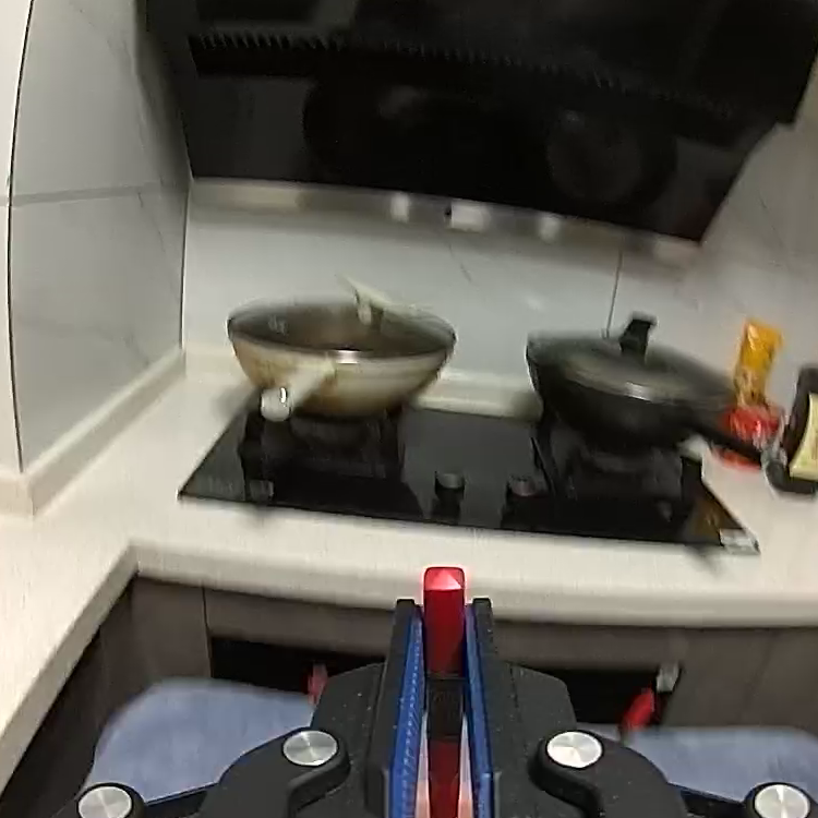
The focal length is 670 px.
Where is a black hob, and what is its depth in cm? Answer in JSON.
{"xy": [413, 466], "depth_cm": 94.8}
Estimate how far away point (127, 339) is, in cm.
93.8
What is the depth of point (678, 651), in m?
0.776
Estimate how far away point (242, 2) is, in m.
0.694
